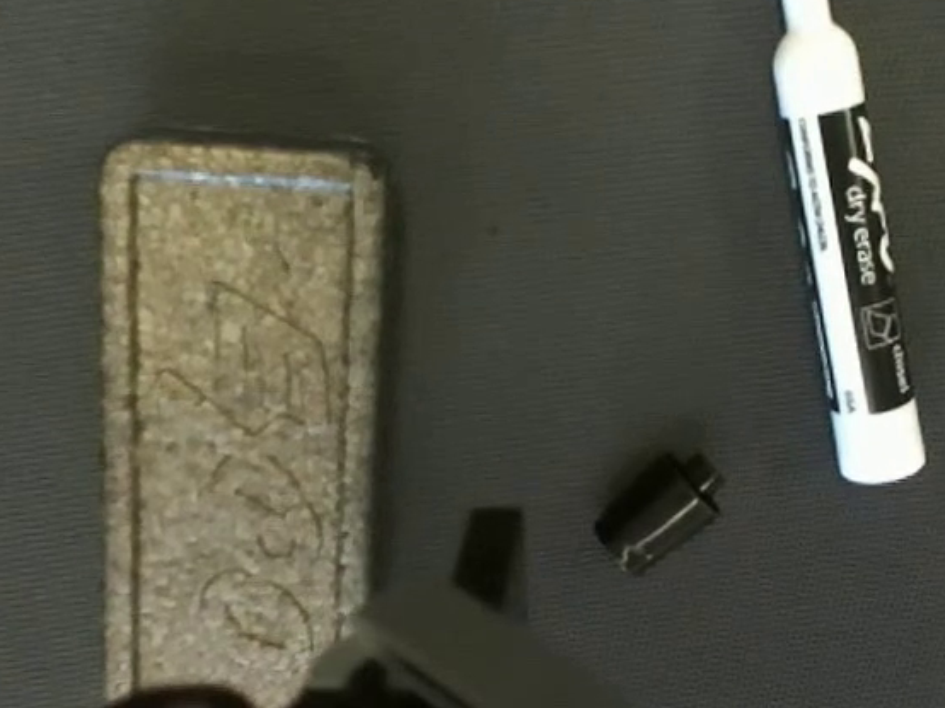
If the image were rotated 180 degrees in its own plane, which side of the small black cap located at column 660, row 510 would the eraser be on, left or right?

right

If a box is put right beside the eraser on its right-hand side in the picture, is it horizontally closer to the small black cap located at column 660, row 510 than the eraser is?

yes

